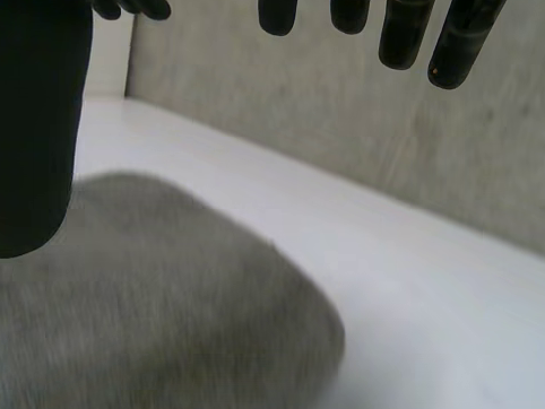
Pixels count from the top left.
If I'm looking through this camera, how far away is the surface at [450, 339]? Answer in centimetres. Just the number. 35.5
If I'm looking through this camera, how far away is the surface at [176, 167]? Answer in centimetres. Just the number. 57.5
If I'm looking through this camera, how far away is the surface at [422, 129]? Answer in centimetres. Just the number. 62.2
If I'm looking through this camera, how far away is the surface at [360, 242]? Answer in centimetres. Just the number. 49.2
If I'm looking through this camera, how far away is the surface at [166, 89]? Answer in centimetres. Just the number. 86.2
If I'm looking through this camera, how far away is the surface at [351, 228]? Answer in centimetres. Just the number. 52.1
